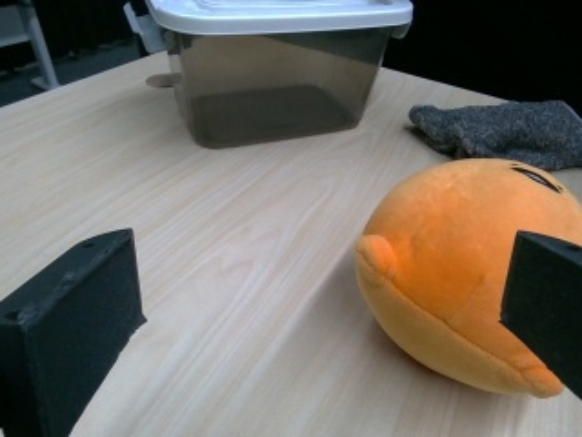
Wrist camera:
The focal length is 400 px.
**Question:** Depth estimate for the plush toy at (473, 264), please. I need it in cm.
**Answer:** About 17.9 cm from the camera.

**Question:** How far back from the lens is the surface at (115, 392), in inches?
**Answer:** The camera is 8.2 in from the surface at (115, 392).

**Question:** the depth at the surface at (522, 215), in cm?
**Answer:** It's 18.9 cm away.

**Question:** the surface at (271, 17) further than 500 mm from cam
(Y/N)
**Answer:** N

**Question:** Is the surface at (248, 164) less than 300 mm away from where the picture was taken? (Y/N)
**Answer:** N

